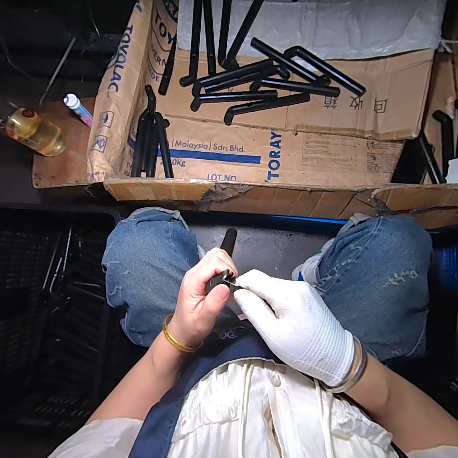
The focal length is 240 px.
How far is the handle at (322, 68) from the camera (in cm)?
66.2
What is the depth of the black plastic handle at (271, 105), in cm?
66.5
